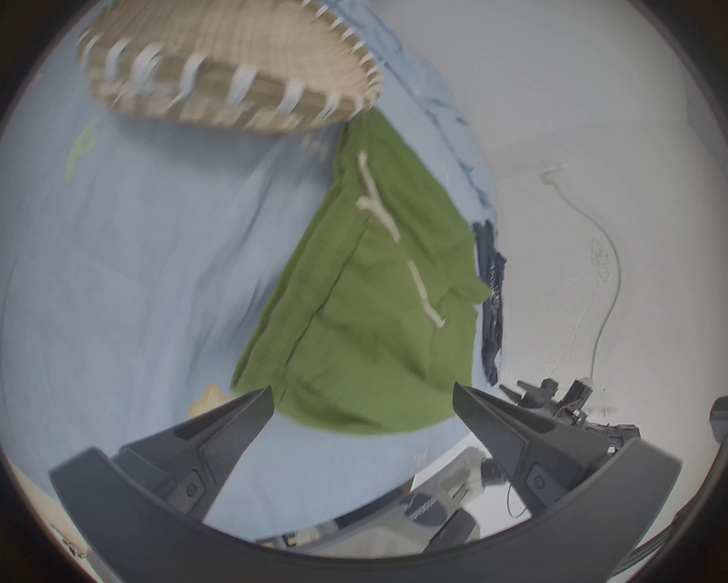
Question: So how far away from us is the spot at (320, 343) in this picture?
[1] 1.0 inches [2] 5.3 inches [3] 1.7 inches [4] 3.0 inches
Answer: 2

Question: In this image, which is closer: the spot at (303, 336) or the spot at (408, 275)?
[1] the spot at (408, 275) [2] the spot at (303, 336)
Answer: 2

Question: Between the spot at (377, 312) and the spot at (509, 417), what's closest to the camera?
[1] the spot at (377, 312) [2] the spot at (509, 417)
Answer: 2

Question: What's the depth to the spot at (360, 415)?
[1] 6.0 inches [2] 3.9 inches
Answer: 1

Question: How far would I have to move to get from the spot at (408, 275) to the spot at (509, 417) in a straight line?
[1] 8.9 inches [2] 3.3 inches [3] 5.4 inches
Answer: 3

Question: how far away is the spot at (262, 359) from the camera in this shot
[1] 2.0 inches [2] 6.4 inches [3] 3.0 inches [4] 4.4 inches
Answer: 4

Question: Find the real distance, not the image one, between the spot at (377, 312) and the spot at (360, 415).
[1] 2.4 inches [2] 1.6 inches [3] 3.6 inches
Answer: 3

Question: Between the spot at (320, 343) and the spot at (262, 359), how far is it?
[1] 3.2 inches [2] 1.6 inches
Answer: 2

